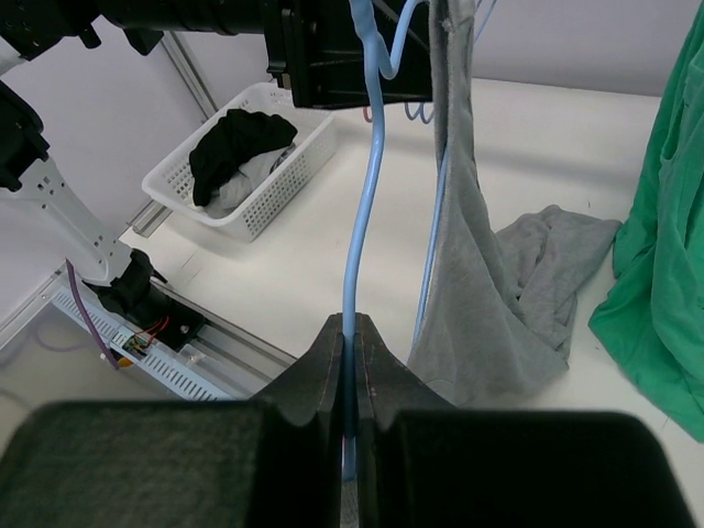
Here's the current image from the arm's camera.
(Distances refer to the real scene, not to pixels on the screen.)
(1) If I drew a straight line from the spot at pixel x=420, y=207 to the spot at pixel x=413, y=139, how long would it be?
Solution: Best guess: 18.8 cm.
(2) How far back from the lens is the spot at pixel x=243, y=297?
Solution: That's 71.7 cm.
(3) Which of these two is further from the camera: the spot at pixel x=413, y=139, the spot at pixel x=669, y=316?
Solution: The spot at pixel x=413, y=139 is farther.
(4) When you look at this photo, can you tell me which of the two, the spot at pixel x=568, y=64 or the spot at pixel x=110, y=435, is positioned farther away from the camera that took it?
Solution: the spot at pixel x=568, y=64
